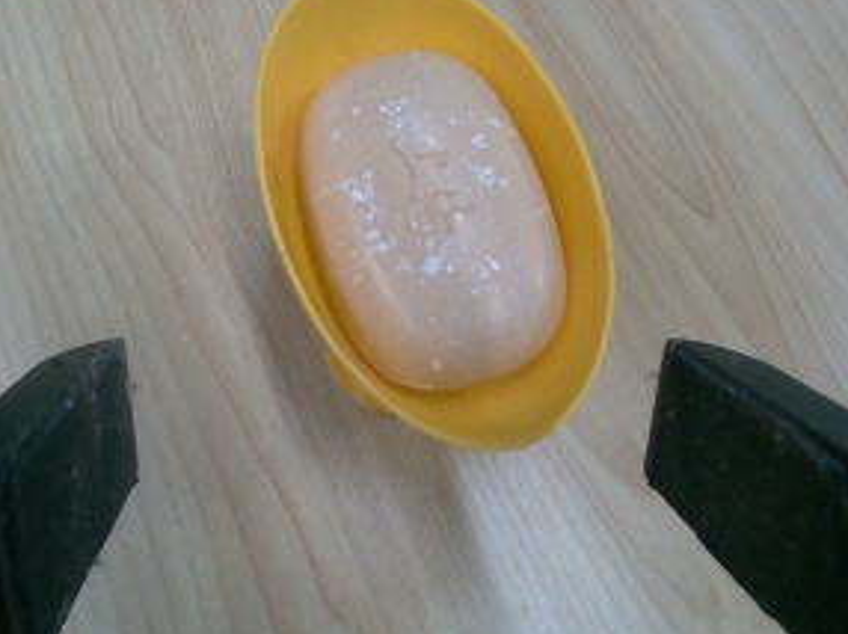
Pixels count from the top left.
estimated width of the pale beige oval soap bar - 5.5 centimetres
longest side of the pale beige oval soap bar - 8.4 centimetres
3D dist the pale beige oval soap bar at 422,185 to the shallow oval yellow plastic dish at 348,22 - 5.4 centimetres
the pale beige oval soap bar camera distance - 15.0 centimetres
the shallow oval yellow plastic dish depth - 16.9 centimetres
